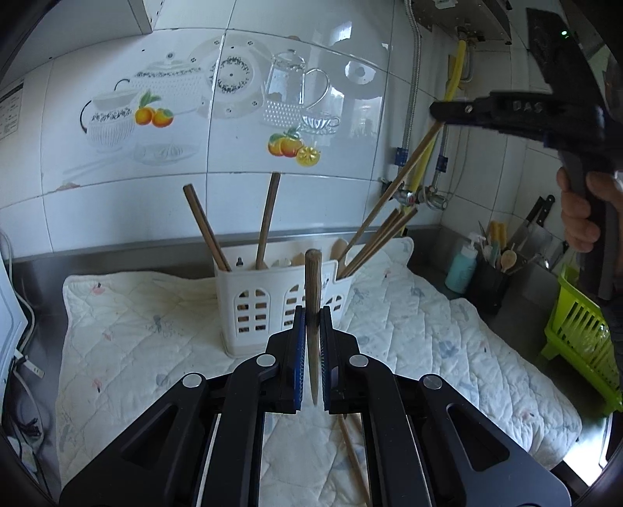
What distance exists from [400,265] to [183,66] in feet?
2.109

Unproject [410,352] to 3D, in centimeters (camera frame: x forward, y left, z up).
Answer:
(34.8, -15.8, -16.4)

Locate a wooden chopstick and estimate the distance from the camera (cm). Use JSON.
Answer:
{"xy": [312, 281], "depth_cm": 12.6}

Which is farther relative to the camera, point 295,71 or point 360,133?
point 360,133

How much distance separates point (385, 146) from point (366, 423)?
0.518 metres

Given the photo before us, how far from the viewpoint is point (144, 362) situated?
24.7 cm

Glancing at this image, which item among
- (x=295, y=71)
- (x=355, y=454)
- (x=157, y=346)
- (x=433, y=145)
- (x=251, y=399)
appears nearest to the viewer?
(x=251, y=399)

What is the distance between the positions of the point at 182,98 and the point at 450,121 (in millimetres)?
352

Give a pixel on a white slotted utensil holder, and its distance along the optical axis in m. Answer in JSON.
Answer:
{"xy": [273, 300], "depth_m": 0.284}

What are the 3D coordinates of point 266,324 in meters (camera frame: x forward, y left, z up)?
(0.298, 0.061, -0.094)

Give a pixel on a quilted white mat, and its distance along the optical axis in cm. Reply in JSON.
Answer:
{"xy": [129, 312], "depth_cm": 31.1}

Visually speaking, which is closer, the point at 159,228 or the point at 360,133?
the point at 159,228

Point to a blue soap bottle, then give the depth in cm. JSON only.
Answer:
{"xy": [461, 269], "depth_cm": 53.5}

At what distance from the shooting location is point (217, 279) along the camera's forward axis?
0.828 ft

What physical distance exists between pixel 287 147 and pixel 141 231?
0.288 m

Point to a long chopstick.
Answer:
[389,191]

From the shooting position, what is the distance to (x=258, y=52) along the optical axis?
27.8 cm

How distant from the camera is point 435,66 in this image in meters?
0.421

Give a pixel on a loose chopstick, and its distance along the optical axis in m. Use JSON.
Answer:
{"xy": [352, 456], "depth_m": 0.187}

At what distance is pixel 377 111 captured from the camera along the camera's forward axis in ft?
1.383

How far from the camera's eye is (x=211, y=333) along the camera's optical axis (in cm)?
33.1

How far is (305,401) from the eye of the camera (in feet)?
0.838

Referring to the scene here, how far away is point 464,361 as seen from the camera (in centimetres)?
32.4
